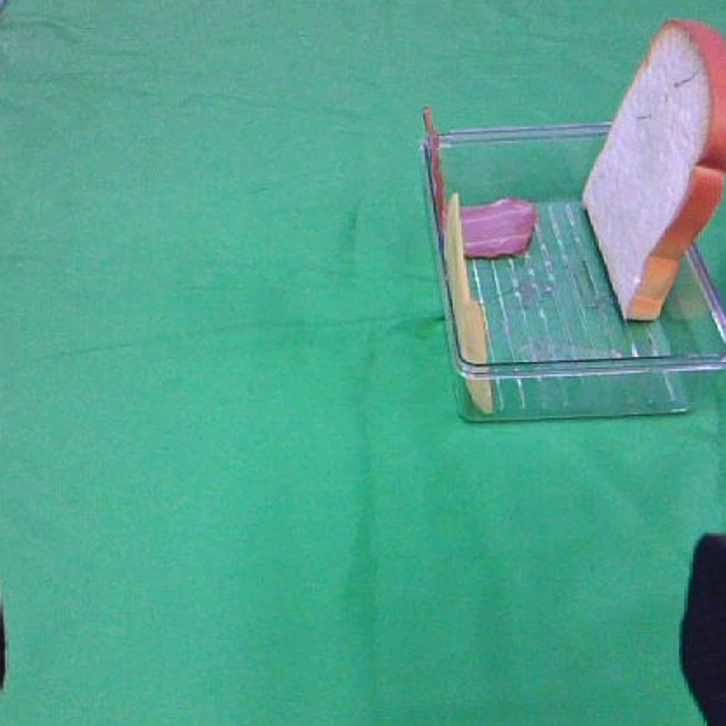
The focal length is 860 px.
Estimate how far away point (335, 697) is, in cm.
35.3
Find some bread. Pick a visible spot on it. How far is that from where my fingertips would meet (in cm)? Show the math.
Where the fingertips would meet: at (340, 600), depth ≈ 12.1 cm
Bread: at (655, 178), depth ≈ 44.6 cm
Forward = object depth - fingertip depth = 44.6 - 12.1 = 32.5 cm
Right of the fingertips ≈ 16.2 cm
Down from the fingertips ≈ -13.3 cm
Distance = sqrt(forward^2 + right^2 + down^2) = sqrt(32.5^2 + 16.2^2 + (-13.3)^2) = 38.7 cm
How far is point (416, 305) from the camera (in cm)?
49.4
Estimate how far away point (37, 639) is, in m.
0.372
